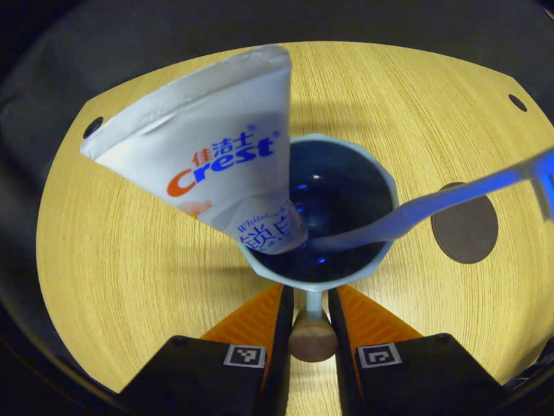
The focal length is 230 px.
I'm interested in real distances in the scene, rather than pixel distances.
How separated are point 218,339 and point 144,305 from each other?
0.204 meters

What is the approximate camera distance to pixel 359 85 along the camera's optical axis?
0.274 metres

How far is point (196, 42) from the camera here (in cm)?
25.1

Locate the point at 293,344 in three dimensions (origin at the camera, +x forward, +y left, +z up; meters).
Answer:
(0.086, -0.005, -0.073)

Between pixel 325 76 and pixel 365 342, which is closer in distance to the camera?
pixel 365 342

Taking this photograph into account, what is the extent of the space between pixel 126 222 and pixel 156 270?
0.301 feet

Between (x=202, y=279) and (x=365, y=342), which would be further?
(x=202, y=279)

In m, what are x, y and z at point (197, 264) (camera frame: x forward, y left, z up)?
(0.223, 0.088, -0.070)

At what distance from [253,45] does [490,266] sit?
52.7cm

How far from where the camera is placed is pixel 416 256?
188 millimetres

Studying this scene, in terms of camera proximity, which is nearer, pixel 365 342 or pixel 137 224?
pixel 365 342

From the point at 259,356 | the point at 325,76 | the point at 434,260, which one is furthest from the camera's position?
the point at 325,76

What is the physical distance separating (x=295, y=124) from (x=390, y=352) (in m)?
0.276

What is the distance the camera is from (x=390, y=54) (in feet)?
0.926

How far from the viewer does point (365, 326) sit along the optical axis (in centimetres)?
8.7

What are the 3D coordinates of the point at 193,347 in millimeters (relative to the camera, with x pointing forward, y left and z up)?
(71, 38, -66)

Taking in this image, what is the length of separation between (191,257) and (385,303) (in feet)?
0.686

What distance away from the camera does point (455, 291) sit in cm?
17.4

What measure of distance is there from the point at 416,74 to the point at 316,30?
0.202 m

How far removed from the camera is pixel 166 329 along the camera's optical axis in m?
0.203

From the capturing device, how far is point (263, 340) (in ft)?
0.273

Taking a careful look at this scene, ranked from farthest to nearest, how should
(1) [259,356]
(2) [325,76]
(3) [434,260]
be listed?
1. (2) [325,76]
2. (3) [434,260]
3. (1) [259,356]

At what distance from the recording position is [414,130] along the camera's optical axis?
0.244m
